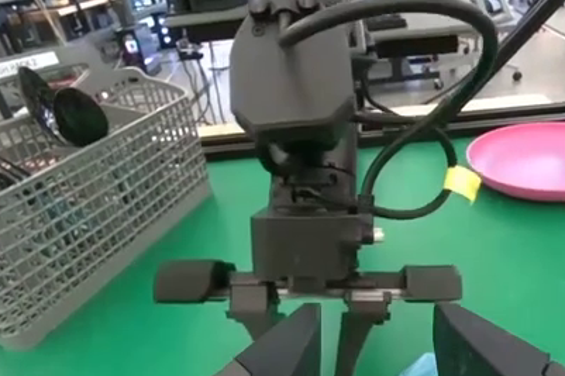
To tap the light blue handle at <419, 373> on the edge nearest to the gripper, which edge should the gripper aim for, right or left as seen by the camera? left
Which of the gripper's sides, right or left, faces away from the light blue handle at <419, 373> from the wrist camera's view? left
